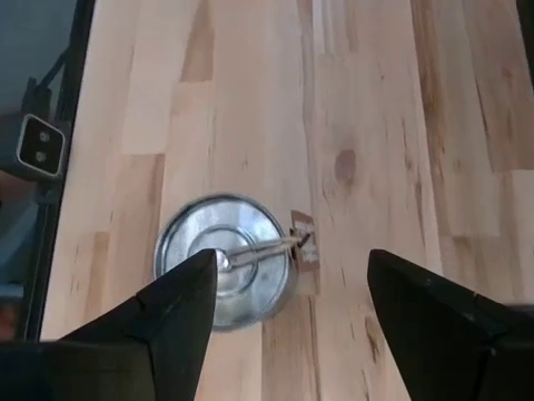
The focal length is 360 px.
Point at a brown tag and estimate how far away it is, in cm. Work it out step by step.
Pixel: (304, 224)
Endpoints: (303, 214), (307, 271)
Size in pixels = √((307 − 303)² + (271 − 214)²) = 57 px
Actual size ≈ 4.4 cm
Distance from the camera = focal length × actual size ÷ size in pixels = 360 × 4.4 ÷ 57 = 27.8 cm
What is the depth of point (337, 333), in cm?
25.9
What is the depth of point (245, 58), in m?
0.335
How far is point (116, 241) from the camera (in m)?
0.306
